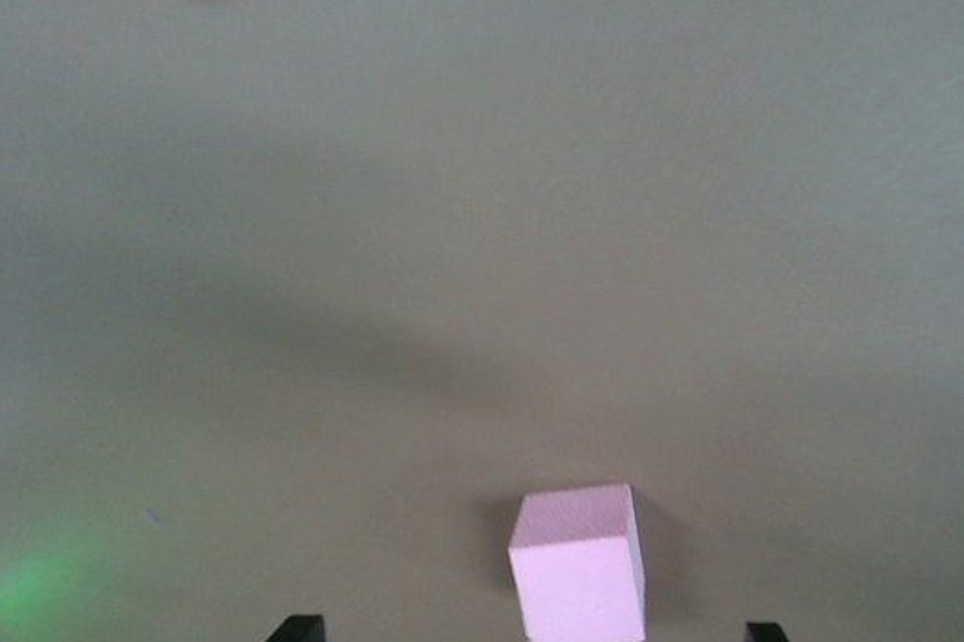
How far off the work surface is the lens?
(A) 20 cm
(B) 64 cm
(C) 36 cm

C

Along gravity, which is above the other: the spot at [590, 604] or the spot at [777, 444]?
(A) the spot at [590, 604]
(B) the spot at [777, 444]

A

